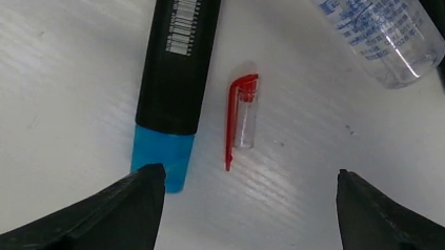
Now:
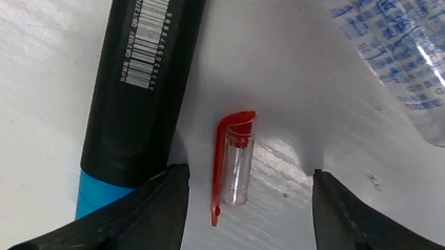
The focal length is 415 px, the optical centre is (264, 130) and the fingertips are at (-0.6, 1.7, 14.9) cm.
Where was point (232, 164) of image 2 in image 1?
[242, 116]
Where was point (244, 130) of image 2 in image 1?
[250, 87]
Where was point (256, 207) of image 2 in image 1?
[260, 153]
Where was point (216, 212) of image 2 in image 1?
[229, 159]
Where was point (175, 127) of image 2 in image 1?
[205, 85]
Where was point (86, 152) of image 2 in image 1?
[141, 108]
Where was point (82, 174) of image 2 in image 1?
[137, 127]
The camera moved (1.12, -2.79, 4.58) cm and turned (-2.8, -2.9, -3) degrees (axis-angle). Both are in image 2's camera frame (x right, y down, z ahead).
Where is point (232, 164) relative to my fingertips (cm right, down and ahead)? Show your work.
In image 1: (242, 116)
Lens distortion: small
Without the rotation = (242, 116) rotated by (2.8, 2.9, 3) degrees = (264, 95)
Disparity in y = 95 - 164 = -69 px
Pixels from centre = 95 - 130 = -35 px
Depth = (focal length * move down - pixels from centre * move ahead) / disparity = (415 * (-2.79) - (-35) * 4.58) / (-69) = (-1157.85 - (-160.3)) / (-69) = -997.55 / (-69) = 14.5 cm
Right of the camera = (x - centre x) * depth / focal length = (232 - 264) * 14.5 / 415 = -1.1 cm
Down from the camera = (y - centre y) * depth / focal length = (164 - 130) * 14.5 / 415 = 1.2 cm
Offset = (right, down, depth) - fingertips = (-1.1, 1.2, 14.5) - (-0.6, 1.7, 14.9) = (-0.5, -0.5, -0.4) cm
Would closing now pinch that exact spot? yes
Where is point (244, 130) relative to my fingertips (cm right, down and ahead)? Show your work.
In image 1: (250, 87)
Lens distortion: small
Without the rotation = (250, 87) rotated by (2.8, 2.9, 3) degrees = (274, 66)
Disparity in y = 66 - 130 = -64 px
Pixels from centre = 66 - 130 = -64 px
Depth = (focal length * move down - pixels from centre * move ahead) / disparity = (415 * (-2.79) - (-64) * 4.58) / (-64) = (-1157.85 - (-293.12)) / (-64) = -864.73 / (-64) = 13.5 cm
Right of the camera = (x - centre x) * depth / focal length = (244 - 264) * 13.5 / 415 = -0.7 cm
Down from the camera = (y - centre y) * depth / focal length = (130 - 130) * 13.5 / 415 = 0.0 cm
Offset = (right, down, depth) - fingertips = (-0.7, 0.0, 13.5) - (-0.6, 1.7, 14.9) = (-0.1, -1.7, -1.4) cm
Would closing now pinch that exact spot? no
